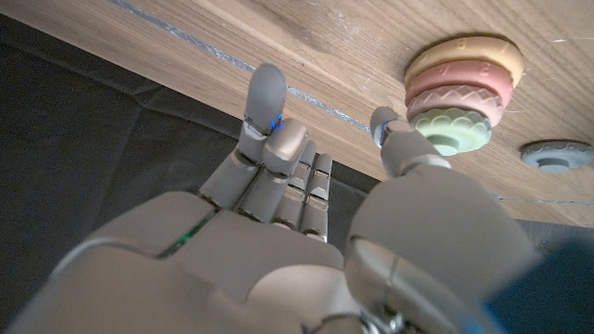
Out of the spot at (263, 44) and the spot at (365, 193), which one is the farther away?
The spot at (365, 193) is the farther one.

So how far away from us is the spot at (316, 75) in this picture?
0.282 metres, roughly.

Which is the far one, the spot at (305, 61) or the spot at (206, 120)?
Probably the spot at (206, 120).

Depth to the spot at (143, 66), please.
The camera is 0.428 metres from the spot at (143, 66).

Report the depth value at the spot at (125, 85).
I'd estimate 0.474 metres.

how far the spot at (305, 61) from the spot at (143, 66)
It's about 0.378 metres.

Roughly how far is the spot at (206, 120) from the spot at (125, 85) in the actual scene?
I'd say 0.180 metres.

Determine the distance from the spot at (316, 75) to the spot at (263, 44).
roughly 0.077 metres

